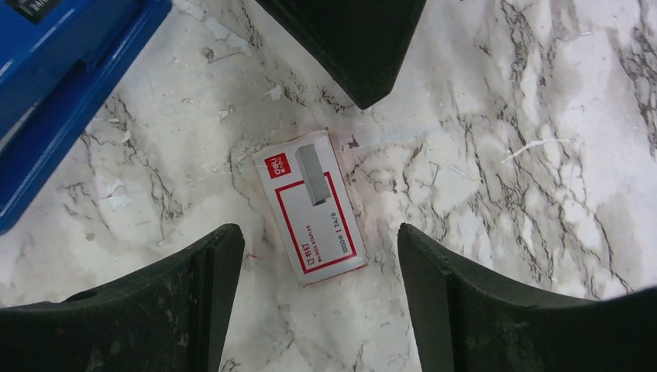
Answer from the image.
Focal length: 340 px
**Which one's nearer to the gripper jaws — the blue stapler seen at (71, 40) or the box seen at (300, 174)?**
The box.

